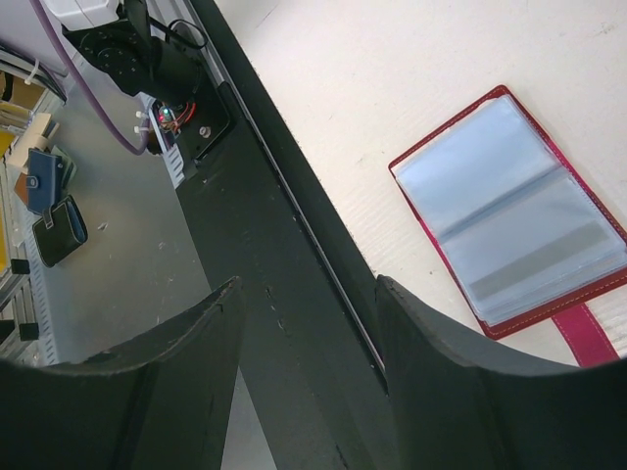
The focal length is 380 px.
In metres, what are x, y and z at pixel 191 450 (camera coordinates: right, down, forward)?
(-0.027, 0.046, 0.083)

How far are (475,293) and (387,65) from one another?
209 millimetres

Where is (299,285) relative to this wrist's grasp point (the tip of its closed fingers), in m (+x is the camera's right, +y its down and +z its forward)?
(-0.013, 0.024, 0.201)

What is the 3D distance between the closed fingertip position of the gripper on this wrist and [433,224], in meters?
0.166

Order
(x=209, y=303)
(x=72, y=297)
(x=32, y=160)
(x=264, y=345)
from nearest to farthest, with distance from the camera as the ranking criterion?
(x=209, y=303), (x=264, y=345), (x=72, y=297), (x=32, y=160)

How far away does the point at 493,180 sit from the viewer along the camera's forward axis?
267 mm

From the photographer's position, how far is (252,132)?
412 mm

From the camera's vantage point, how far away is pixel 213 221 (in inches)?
16.59

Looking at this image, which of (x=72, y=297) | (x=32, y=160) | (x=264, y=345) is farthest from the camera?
(x=32, y=160)

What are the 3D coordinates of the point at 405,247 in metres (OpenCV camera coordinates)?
(0.072, 0.006, 0.305)

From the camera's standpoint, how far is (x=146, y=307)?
0.468 metres

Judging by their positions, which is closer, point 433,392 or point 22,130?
point 433,392

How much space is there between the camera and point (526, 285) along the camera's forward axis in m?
0.248

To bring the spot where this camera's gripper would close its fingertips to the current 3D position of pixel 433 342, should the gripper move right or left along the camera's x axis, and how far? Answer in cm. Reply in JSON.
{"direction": "right", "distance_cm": 2.8}

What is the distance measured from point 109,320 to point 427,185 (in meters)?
0.447

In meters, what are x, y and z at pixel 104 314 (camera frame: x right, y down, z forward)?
(-0.285, 0.101, 0.515)

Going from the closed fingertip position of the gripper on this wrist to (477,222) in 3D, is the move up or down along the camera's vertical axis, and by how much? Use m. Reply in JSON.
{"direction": "up", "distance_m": 0.030}

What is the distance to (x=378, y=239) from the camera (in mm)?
318

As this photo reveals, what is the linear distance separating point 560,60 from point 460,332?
0.861 feet

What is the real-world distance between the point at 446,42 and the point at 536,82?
0.080 m

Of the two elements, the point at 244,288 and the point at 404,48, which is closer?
the point at 404,48

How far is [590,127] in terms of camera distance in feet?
0.812

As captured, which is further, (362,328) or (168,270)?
(168,270)

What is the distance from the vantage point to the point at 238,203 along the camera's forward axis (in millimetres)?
406

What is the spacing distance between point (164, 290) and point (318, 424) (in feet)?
0.807

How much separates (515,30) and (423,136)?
98 millimetres

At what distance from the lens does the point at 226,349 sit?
0.114m
